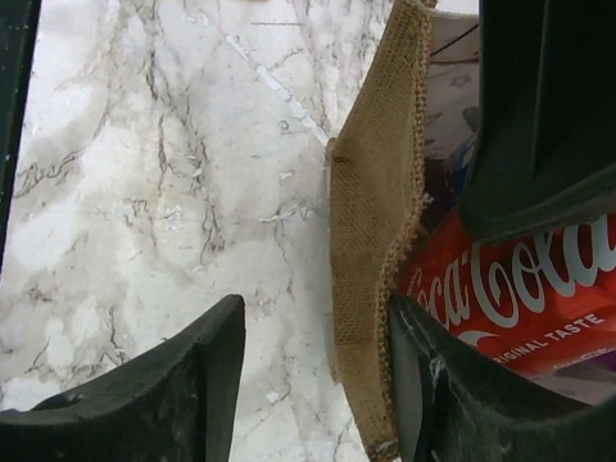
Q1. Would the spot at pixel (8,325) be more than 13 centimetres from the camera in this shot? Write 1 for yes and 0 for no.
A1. 1

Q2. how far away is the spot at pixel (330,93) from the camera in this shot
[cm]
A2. 30.8 centimetres

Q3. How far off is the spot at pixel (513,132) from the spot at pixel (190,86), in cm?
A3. 23.4 centimetres

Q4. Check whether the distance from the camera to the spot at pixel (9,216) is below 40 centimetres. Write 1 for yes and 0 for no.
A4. 1

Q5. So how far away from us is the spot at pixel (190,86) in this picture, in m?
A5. 0.303 metres

